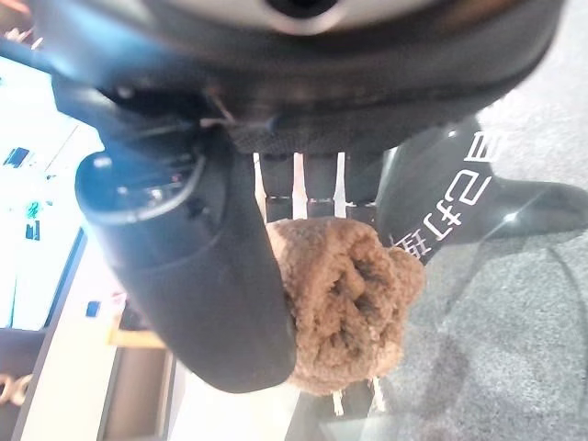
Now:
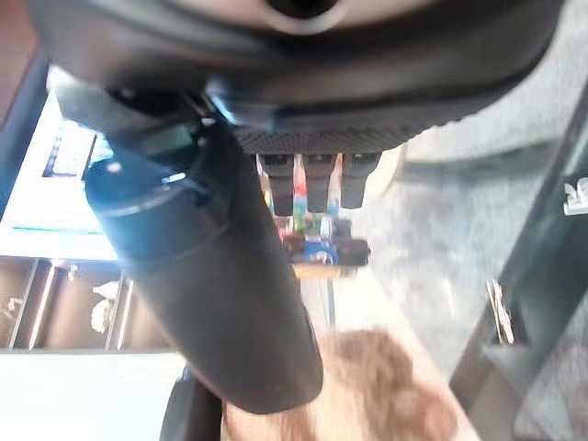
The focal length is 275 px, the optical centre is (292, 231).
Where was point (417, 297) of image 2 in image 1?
hidden
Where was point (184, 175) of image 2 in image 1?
moved
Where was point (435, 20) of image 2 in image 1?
on the gripper
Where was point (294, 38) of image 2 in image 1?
on the gripper
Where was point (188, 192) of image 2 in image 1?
moved
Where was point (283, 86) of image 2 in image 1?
on the gripper
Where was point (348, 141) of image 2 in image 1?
on the gripper
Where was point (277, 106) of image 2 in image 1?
on the gripper
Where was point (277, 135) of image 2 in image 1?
on the gripper
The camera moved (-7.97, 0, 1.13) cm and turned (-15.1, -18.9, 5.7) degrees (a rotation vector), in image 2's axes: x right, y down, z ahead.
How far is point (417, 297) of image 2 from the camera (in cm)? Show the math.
Match in image 1: hidden, so can't triangulate
Depth ~ 43.2 cm
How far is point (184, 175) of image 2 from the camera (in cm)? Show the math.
Match in image 1: it moved, so can't triangulate
Depth ~ 5.0 cm
